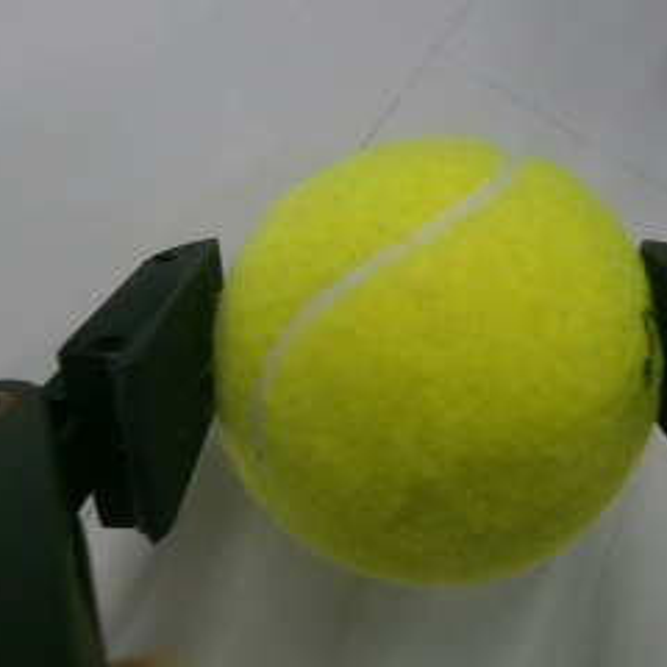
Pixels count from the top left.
- Would a ruler show the tennis ball at (434, 359) as wider than 80 mm?
- No.
- Checking: how far is the tennis ball at (434, 359) from my camera right now in millimeters? Tell me briefly.
- I'd estimate 67 mm.
